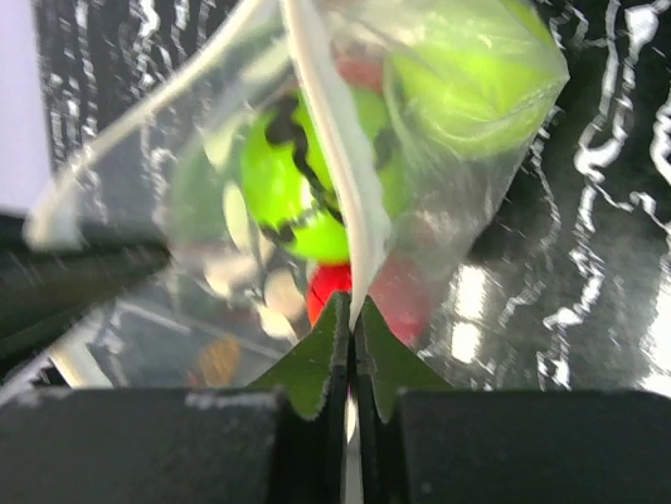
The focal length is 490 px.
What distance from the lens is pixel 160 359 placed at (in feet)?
1.834

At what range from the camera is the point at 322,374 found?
8.7cm

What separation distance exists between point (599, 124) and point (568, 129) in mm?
17

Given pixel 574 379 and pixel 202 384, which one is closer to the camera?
pixel 574 379

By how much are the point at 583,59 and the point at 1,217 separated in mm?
291

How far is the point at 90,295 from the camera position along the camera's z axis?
0.506 feet

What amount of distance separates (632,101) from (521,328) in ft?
0.514

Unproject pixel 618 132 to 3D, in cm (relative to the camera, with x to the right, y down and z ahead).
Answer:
(16.3, -6.8, 27.3)

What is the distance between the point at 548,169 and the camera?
300mm

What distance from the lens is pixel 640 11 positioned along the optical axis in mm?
254

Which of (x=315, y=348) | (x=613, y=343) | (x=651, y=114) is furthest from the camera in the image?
(x=613, y=343)

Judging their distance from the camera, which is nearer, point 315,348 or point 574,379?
point 315,348

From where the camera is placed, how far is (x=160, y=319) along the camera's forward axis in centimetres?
58.9

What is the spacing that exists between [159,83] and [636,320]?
47.1 cm

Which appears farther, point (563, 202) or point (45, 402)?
point (563, 202)

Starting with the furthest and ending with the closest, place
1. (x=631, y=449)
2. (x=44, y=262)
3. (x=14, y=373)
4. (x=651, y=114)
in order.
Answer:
(x=651, y=114)
(x=14, y=373)
(x=44, y=262)
(x=631, y=449)

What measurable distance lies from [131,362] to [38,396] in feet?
1.852

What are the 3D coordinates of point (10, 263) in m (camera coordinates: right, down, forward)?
(-0.083, 0.003, 0.128)

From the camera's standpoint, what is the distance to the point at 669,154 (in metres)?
0.260

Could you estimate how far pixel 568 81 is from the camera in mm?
282

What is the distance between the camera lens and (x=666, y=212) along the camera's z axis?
0.875 ft

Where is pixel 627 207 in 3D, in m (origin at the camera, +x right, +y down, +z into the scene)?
(0.170, -0.026, 0.278)
